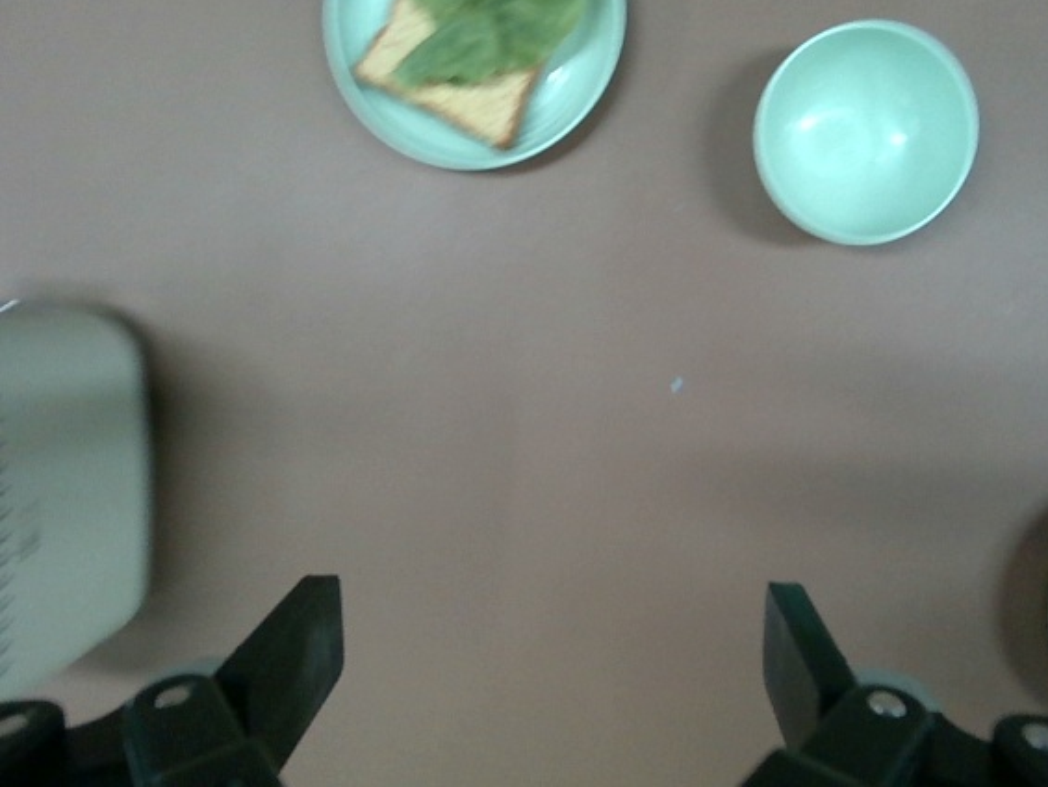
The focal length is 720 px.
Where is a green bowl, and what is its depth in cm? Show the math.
Pixel: (867, 123)
Edge pixels: (785, 213), (947, 51)
Span in pixels = √((947 - 785)² + (213 - 51)²) = 229 px
Physical span ≈ 14.0 cm
Depth = focal length × physical span / span in pixels = 720 × 14.0 / 229 = 44.0 cm
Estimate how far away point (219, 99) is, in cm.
51.3
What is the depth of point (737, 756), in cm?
53.9
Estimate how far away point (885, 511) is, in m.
0.518
